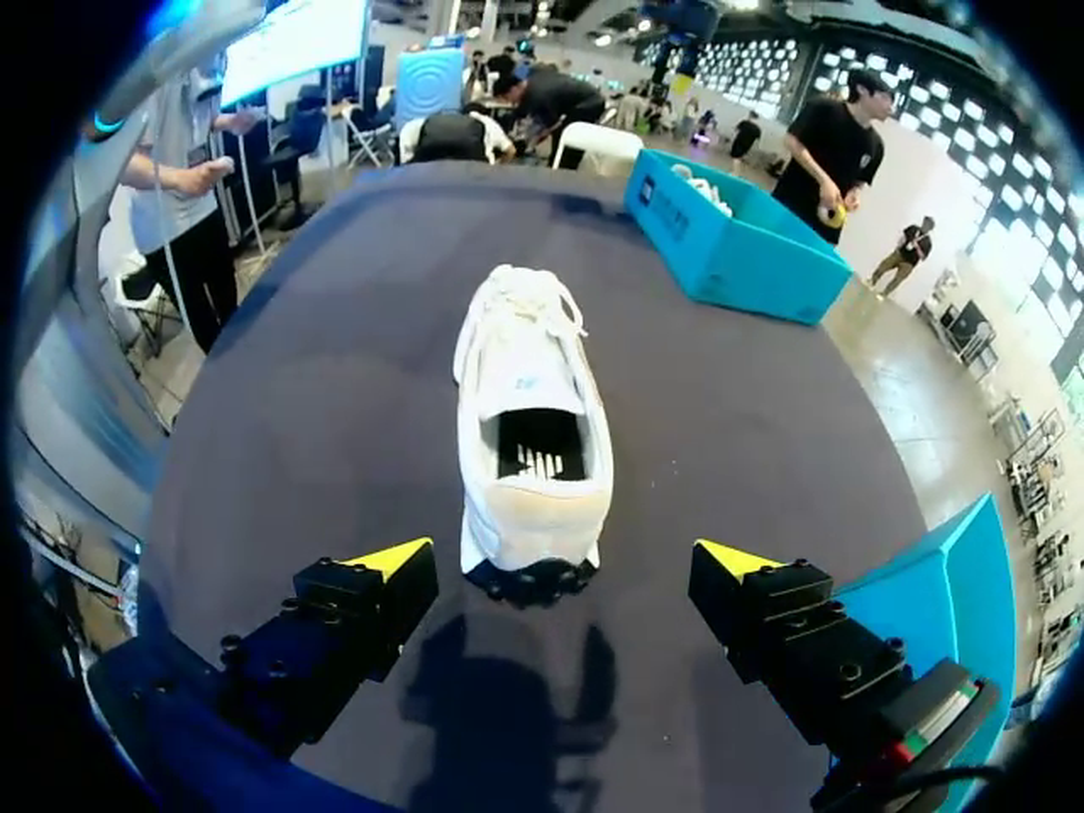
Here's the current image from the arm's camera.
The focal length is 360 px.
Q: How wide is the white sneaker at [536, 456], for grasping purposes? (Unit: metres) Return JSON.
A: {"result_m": 0.084}
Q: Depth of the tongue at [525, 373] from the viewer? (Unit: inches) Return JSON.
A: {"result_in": 8.3}
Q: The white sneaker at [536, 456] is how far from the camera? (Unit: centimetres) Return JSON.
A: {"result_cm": 23.5}
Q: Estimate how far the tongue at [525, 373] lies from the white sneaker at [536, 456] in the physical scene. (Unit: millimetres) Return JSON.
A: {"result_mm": 58}
